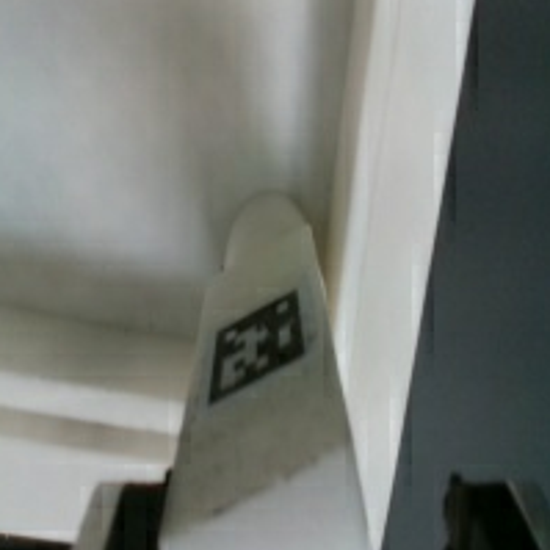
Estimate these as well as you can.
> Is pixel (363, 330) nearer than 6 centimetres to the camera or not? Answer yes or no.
No.
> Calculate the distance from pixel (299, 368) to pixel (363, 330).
Approximately 5.5 centimetres.
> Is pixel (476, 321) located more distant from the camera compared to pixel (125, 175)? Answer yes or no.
Yes.
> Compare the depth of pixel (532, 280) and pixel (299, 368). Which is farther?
Pixel (532, 280).
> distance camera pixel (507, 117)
Approximately 15.4 centimetres.
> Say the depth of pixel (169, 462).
Approximately 13.6 centimetres.
